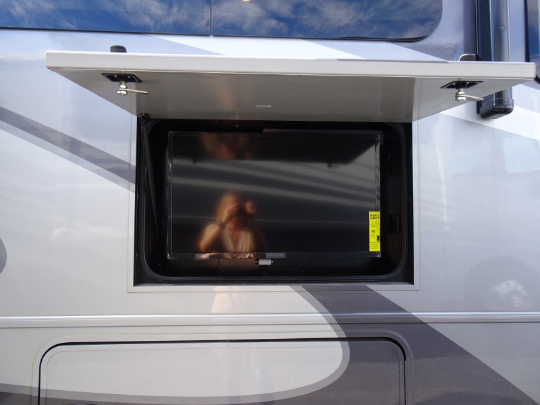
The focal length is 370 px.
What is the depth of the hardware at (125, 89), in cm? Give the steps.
Opposite edges: (120, 81), (148, 94)
True size ≈ 5.9 cm
Size in the image = √((148 − 120)² + (94 − 81)²) = 31 px
Depth = focal length × true size / size in the image = 370 × 5.9 / 31 = 70.4 cm
